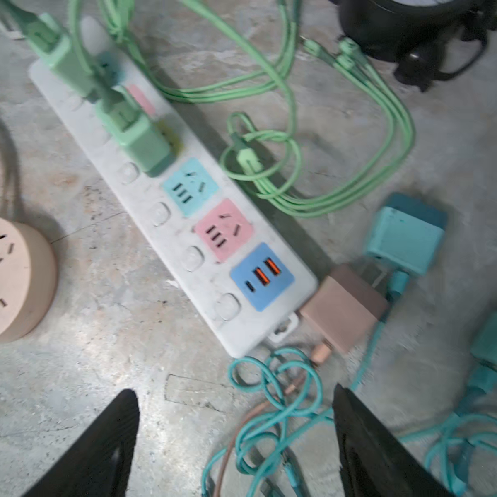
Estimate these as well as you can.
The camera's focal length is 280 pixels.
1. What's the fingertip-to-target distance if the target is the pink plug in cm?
Approximately 12.0cm.
